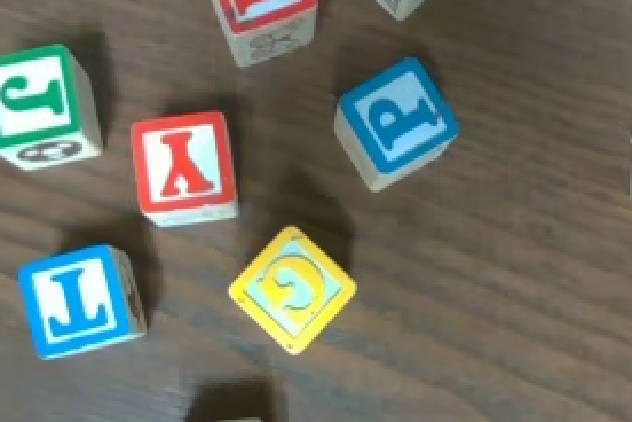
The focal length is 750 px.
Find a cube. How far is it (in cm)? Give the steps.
Location: (397, 127)
Endpoints: (367, 80), (419, 167)
Size in the image = sqrt((419 - 367)**2 + (167 - 80)**2) = 101 px
Actual size ~ 3.2 cm
Depth = focal length * actual size / size in the image = 750 * 3.2 / 101 = 23.8 cm
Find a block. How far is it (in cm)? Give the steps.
Location: (291, 290)
Endpoints: (258, 258), (329, 323)
Size in the image = sqrt((329 - 258)**2 + (323 - 258)**2) = 96 px
Actual size ~ 3.0 cm
Depth = focal length * actual size / size in the image = 750 * 3.0 / 96 = 23.4 cm
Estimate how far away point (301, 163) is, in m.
0.267
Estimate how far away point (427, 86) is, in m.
0.238
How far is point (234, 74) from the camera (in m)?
0.269
